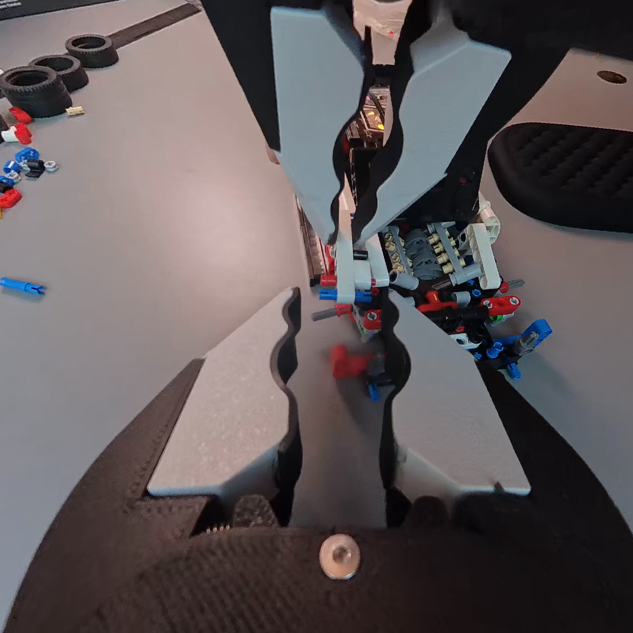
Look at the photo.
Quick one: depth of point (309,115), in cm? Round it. about 11 centimeters
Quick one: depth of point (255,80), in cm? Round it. about 10 centimeters
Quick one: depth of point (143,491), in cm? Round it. about 6 centimeters
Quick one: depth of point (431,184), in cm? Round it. about 13 centimeters
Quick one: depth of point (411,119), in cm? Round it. about 11 centimeters
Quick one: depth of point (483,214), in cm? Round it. about 19 centimeters
